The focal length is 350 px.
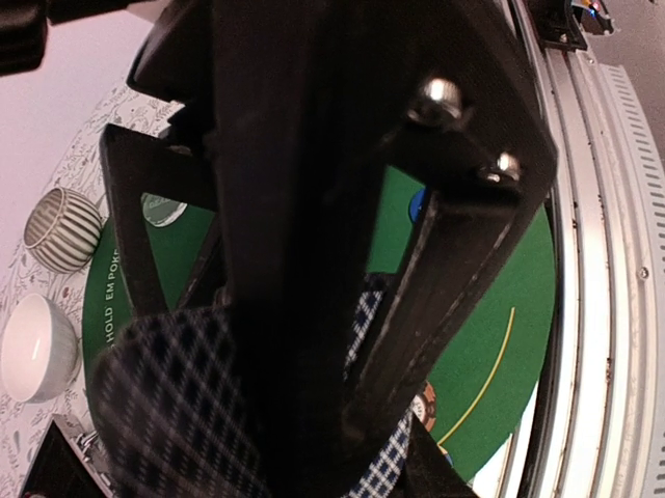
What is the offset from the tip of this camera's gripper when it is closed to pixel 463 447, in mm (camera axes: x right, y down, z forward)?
(89, 84, 104)

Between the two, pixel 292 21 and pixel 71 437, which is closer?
pixel 292 21

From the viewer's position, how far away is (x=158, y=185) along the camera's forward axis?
0.104 m

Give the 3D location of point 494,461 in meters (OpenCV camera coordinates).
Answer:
(0.112, 0.148, 0.192)

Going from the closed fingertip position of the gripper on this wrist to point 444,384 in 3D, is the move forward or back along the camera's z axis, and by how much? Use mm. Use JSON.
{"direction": "forward", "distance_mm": 128}

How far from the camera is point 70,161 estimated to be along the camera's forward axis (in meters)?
0.499

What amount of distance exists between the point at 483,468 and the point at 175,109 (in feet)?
1.793

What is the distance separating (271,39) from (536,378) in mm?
257

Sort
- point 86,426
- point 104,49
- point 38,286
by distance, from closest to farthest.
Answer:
point 86,426 → point 38,286 → point 104,49

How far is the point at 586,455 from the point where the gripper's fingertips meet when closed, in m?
0.216

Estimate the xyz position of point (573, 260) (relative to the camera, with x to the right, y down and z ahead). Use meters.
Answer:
(0.191, 0.013, 0.234)

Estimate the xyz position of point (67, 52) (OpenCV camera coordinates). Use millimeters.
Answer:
(-494, -361, 470)

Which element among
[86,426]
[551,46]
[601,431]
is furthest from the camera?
[551,46]

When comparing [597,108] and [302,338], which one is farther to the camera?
[597,108]

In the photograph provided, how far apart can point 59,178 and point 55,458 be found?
0.454 m

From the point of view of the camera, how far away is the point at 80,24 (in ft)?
1.563

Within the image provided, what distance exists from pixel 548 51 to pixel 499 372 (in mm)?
379

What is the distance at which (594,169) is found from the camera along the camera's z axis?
26.0cm

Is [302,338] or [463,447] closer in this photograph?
[302,338]

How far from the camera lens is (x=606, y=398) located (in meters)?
0.183

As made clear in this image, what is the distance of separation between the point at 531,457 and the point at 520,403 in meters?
0.045

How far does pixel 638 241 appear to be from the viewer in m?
0.219

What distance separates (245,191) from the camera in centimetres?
3.7

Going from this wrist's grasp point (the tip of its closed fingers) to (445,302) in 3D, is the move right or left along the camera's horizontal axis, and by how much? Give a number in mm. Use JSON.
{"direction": "right", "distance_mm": 18}

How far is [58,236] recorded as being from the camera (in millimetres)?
308

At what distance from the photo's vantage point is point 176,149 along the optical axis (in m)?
0.108

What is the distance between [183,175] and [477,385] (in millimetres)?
218
